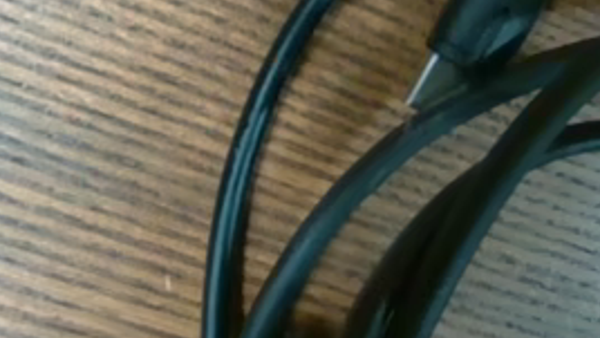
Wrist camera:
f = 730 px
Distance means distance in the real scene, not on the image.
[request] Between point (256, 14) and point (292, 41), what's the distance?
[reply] 0.5 cm
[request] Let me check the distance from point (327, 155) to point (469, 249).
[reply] 2.2 cm
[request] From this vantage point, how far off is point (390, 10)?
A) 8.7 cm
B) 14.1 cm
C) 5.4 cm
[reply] A) 8.7 cm
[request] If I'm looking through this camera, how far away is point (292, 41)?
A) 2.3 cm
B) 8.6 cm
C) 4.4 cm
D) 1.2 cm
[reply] B) 8.6 cm
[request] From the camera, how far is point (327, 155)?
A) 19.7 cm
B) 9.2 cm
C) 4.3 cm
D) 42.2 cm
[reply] B) 9.2 cm
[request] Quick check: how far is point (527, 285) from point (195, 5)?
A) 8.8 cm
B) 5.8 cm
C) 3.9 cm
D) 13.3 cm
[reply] B) 5.8 cm
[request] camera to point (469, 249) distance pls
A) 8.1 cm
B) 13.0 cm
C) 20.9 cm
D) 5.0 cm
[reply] A) 8.1 cm
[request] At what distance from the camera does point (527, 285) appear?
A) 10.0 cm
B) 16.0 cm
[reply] A) 10.0 cm
